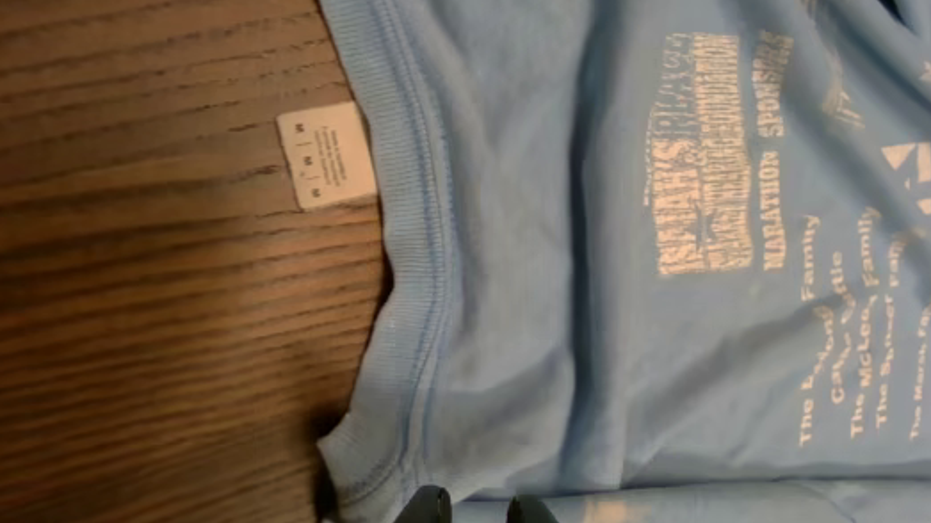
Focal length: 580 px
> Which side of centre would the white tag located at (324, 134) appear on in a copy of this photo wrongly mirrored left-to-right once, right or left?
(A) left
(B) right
B
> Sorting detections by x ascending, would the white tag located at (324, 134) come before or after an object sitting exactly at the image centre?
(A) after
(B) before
B
